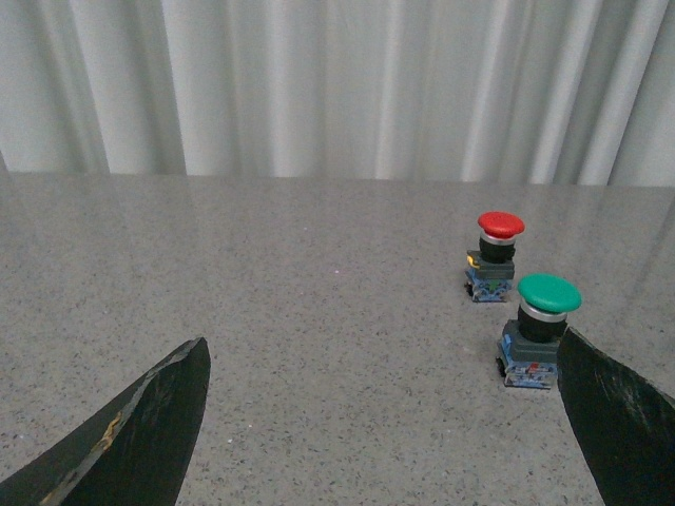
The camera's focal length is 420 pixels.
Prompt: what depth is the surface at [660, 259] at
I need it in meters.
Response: 0.455 m

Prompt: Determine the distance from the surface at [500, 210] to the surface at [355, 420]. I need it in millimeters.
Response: 409 mm

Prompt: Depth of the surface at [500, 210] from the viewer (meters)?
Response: 0.569 m

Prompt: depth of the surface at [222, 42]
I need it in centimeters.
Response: 59.3 cm

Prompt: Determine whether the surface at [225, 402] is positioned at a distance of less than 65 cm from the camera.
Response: yep

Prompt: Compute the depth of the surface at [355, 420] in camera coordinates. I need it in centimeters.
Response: 26.0 cm

